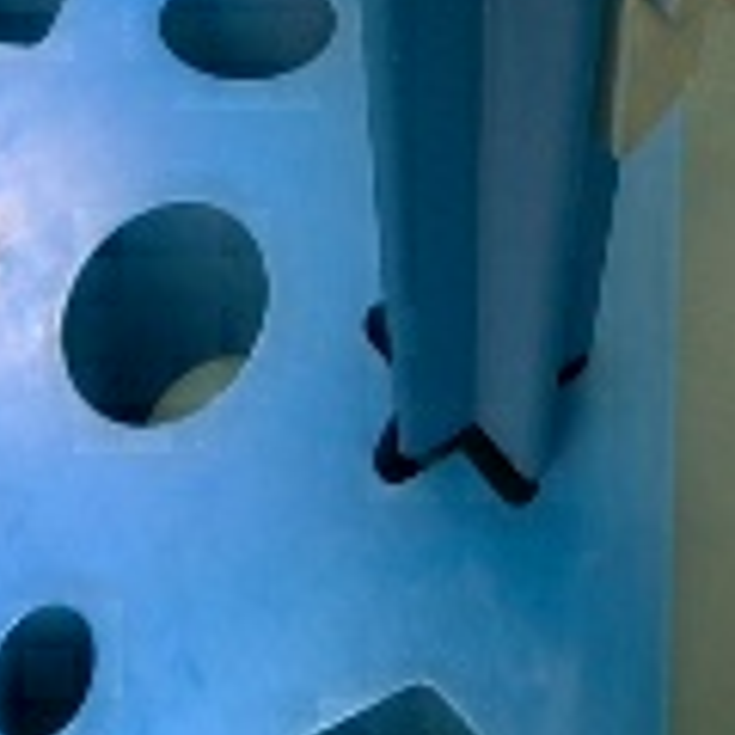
Q1. Roughly how much farther back than point (633, 76) is point (578, 474) in inches?
A1. 2.7

Q2. Roughly how much farther back than point (388, 505) is point (162, 229) in inches?
A2. 1.6

Q3. Distance of point (70, 591) from the lens in inches?
A3. 7.4

Q4. What's the distance to point (529, 689) from the camera position in inches?
A4. 6.7

Q5. Tell me how far into the scene point (719, 731) sits, measured from the camera. Give it in inches.
A5. 8.3

Q6. I want to know how far point (633, 76) is from point (70, 591). Give it in inches.
A6. 5.0

